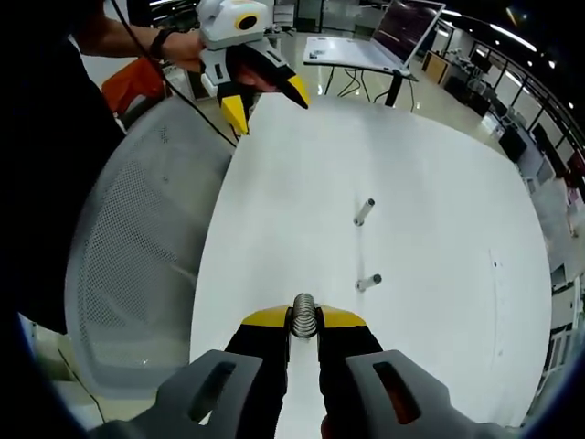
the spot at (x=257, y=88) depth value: 22.0 cm
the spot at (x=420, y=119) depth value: 45.9 cm
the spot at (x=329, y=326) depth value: 8.3 cm
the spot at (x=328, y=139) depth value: 37.3 cm
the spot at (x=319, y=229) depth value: 28.3 cm
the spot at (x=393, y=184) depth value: 32.8 cm
